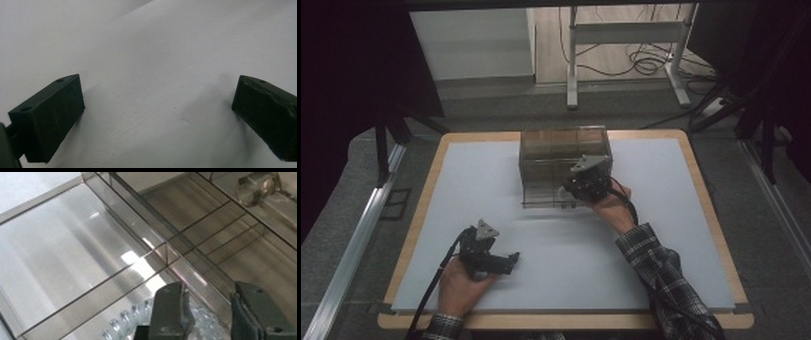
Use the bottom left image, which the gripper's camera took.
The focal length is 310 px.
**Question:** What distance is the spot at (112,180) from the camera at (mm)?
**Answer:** 189 mm.

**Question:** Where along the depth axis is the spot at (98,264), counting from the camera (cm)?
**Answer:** Depth: 19 cm.

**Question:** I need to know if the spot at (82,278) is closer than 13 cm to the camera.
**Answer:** no

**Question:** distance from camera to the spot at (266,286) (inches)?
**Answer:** I'd estimate 7 in.

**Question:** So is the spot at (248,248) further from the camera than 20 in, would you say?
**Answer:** no

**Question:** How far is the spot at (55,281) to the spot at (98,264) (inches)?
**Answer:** Roughly 1 in in a straight line.

